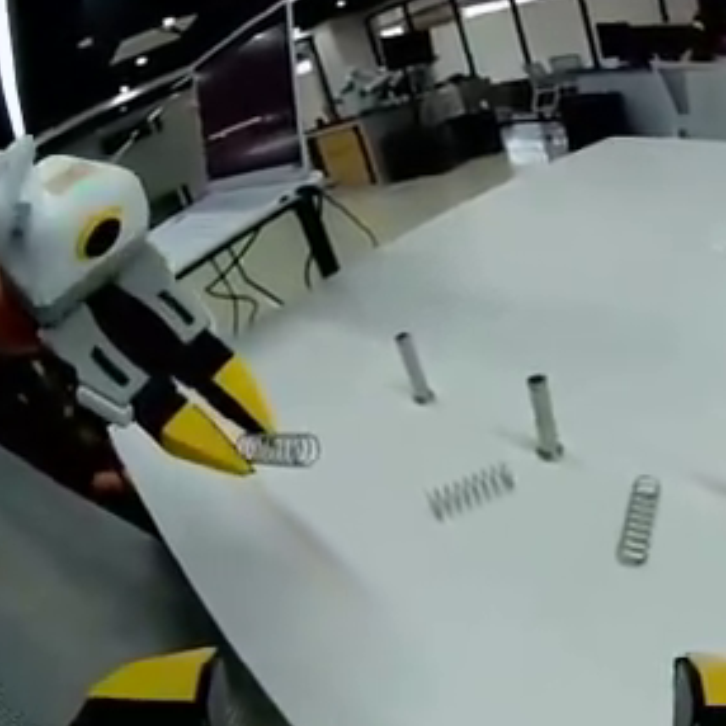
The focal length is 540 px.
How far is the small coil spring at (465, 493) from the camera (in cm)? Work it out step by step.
True size ≈ 5.3 cm
Endpoints: (432, 507), (512, 474)
Size in the image = sqrt((512 - 432)^2 + (507 - 474)^2) = 87 px
Distance = focal length * true size / size in the image = 540 * 5.3 / 87 = 32.9 cm
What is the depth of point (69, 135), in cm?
439.4
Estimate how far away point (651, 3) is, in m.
4.06
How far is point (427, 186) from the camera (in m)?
4.37
